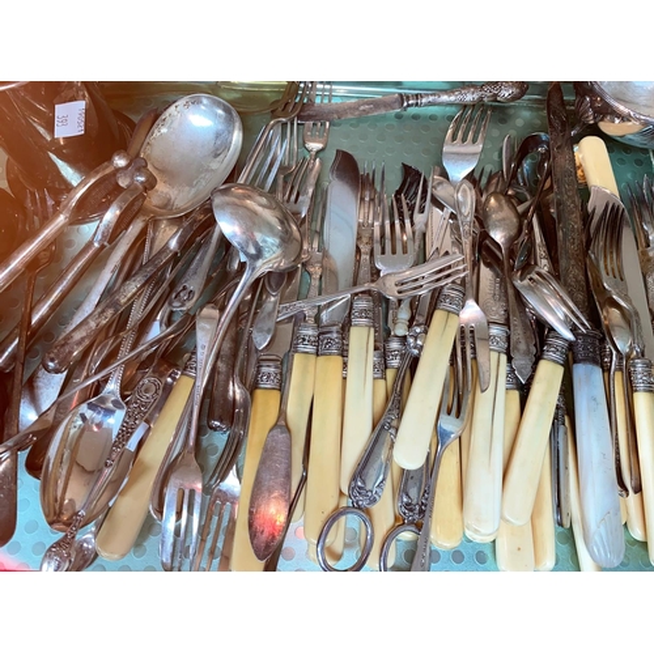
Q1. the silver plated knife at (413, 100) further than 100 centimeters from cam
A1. no

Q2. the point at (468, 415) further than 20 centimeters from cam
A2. yes

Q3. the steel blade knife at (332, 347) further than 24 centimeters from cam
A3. yes

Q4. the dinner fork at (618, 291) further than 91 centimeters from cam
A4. no

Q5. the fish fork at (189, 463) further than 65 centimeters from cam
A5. no

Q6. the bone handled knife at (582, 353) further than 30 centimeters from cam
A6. yes

